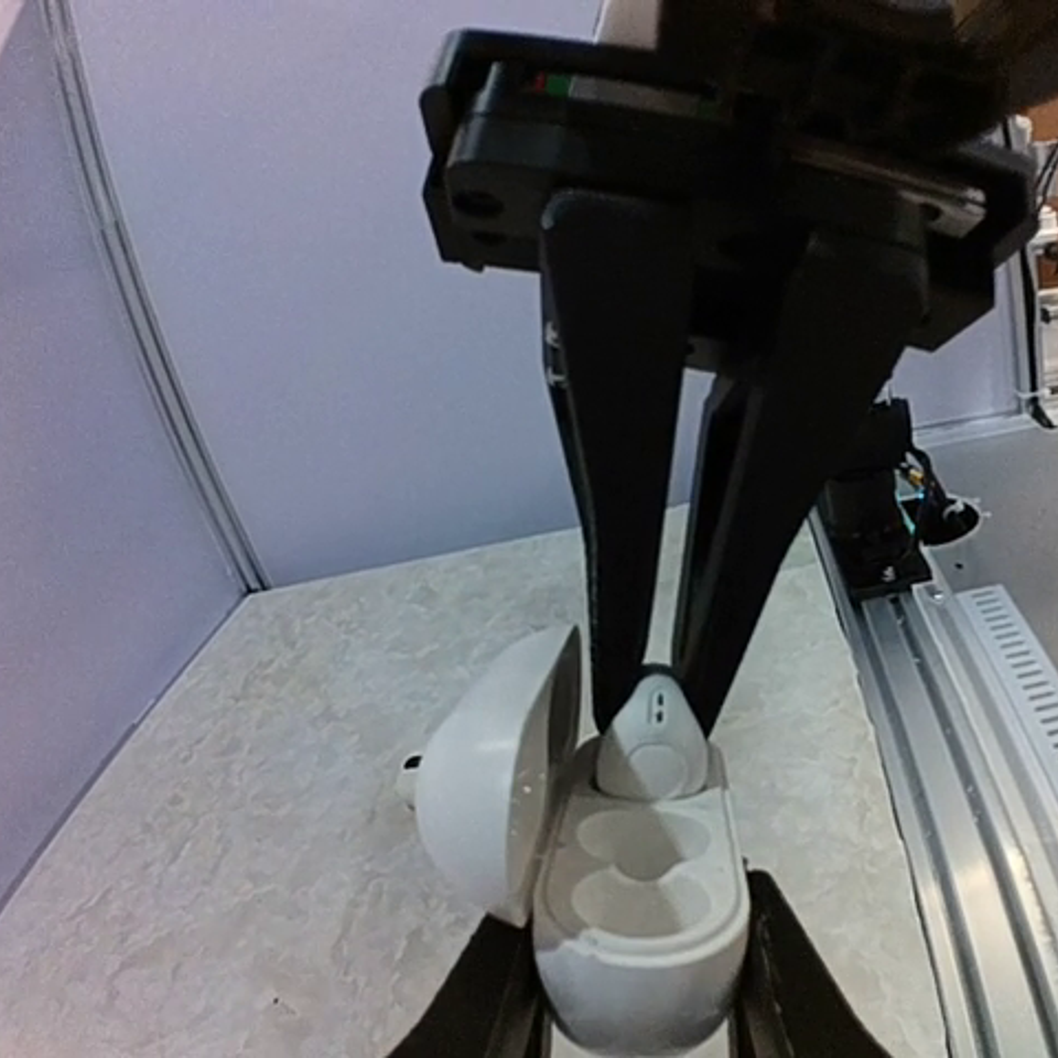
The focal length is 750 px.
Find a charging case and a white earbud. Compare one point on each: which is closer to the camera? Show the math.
Charging case: at (629, 887), depth: about 7.6 cm
White earbud: at (653, 759), depth: about 10.0 cm
Depths: 7.6 < 10.0
Closer to the camera: charging case
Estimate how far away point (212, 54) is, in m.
0.664
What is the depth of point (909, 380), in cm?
79.7
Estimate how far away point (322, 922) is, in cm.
39.0
